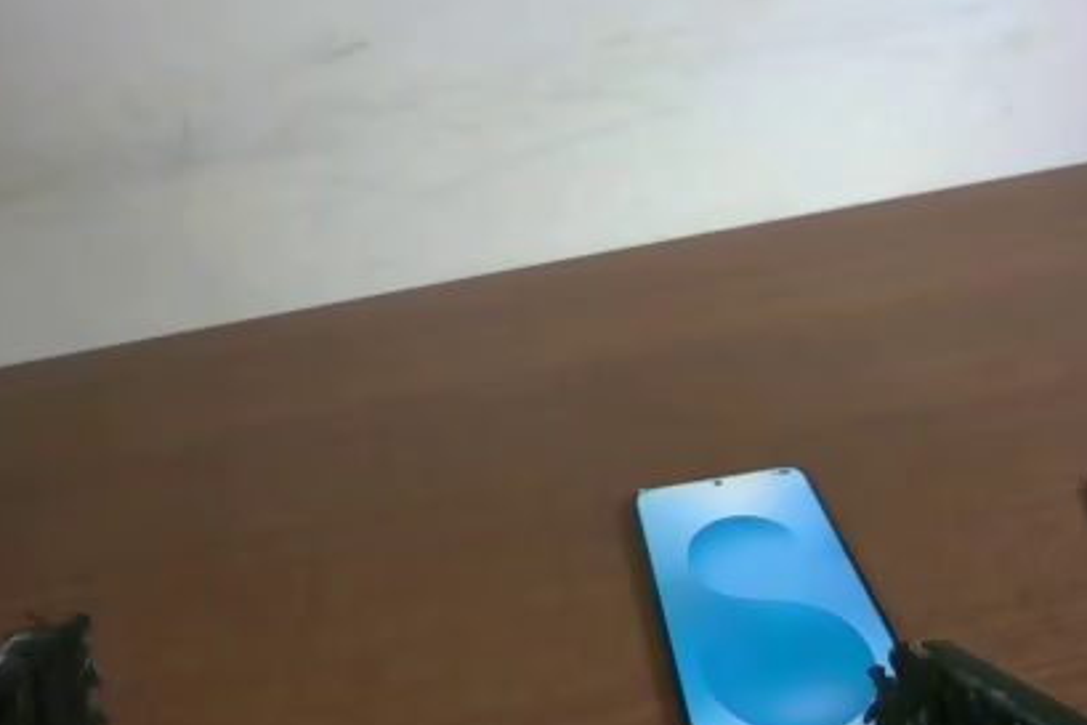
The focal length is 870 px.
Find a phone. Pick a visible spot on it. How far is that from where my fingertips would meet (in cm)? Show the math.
Where the fingertips would meet: at (495, 678), depth ≈ 9.5 cm
Phone: at (772, 612), depth ≈ 31.0 cm
Ahead = object depth - fingertip depth = 31.0 - 9.5 = 21.5 cm
Right of the fingertips ≈ 9.7 cm
Down from the fingertips ≈ 5.2 cm
Straight-line distance = √(ahead² + right² + down²) = √(21.5² + 9.7² + 5.2²) = 24.2 cm
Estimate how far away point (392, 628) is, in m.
0.34
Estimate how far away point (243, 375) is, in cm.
55.5
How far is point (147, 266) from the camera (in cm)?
60.8
